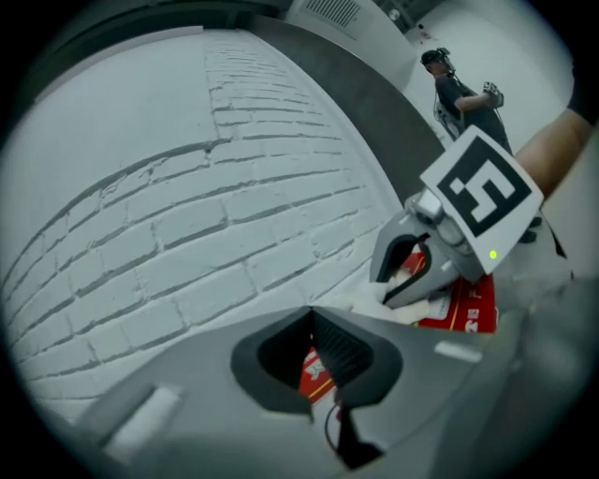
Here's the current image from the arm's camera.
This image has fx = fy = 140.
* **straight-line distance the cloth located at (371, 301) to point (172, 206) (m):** 0.317
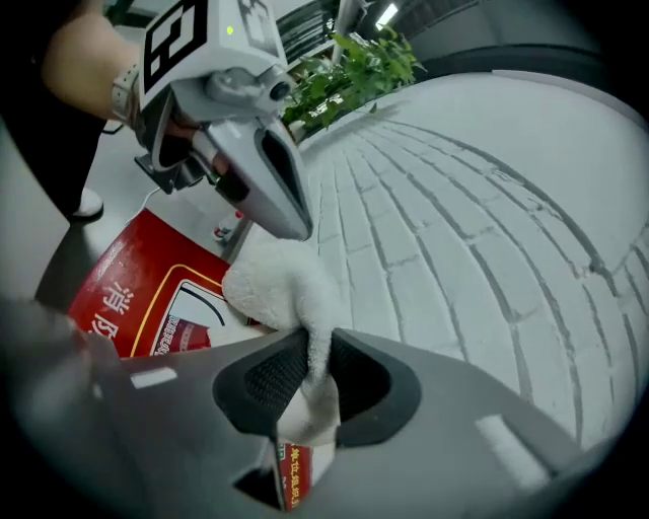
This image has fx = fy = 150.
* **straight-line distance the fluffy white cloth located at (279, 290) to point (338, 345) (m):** 0.057
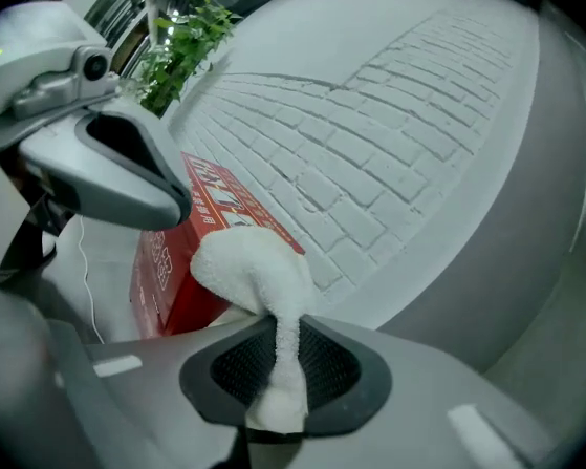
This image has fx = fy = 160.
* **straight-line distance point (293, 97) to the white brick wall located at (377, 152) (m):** 0.363
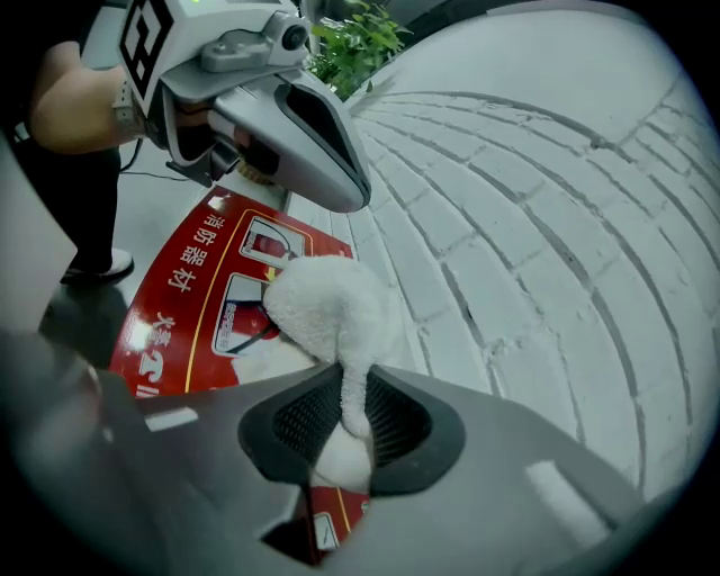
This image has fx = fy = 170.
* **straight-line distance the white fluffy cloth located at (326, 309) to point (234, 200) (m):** 0.155
